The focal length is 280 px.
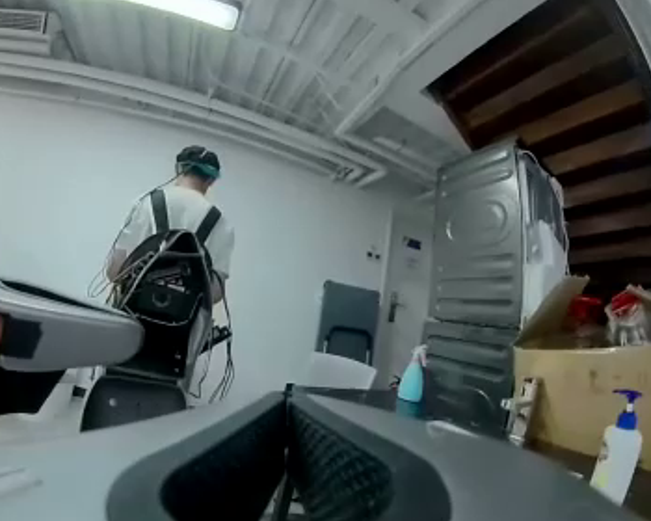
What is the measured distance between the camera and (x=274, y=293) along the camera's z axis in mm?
2492

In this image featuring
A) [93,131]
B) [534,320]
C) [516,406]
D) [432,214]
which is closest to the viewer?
[516,406]

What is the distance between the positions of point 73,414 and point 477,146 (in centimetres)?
365.6

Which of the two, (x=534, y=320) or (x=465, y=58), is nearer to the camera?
(x=534, y=320)

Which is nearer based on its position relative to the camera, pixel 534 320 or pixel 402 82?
pixel 534 320

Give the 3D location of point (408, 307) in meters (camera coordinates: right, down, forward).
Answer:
(0.957, 0.543, 3.188)

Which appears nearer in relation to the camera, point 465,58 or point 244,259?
point 465,58

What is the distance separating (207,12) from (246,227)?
5.510ft

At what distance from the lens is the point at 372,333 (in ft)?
9.001

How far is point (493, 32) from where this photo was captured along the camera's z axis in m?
1.156

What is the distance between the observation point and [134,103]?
1974 mm

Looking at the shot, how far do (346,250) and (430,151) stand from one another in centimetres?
127.6

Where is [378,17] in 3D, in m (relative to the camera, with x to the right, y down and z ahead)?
(0.335, -1.350, 1.279)

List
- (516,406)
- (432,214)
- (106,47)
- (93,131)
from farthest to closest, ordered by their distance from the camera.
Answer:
(432,214)
(93,131)
(106,47)
(516,406)

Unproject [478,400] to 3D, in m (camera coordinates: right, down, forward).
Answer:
(0.638, 0.569, 1.029)

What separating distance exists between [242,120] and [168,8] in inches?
43.21

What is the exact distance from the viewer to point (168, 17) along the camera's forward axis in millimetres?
1388

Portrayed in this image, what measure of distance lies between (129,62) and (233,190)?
4.951 ft

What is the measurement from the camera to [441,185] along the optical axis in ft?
4.752

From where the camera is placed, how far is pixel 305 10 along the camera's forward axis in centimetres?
140.3

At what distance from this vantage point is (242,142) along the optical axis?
2335 millimetres

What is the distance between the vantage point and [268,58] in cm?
181.8

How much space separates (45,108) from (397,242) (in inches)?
152.29
